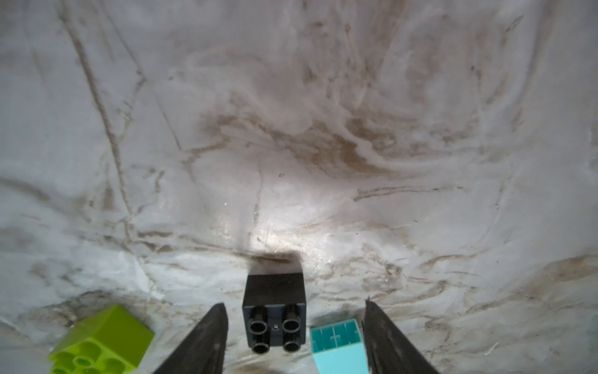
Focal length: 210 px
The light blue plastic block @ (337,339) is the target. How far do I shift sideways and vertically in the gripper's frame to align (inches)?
1.0 inches right, 1.8 inches down.

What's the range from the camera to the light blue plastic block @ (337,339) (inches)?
5.1 inches.

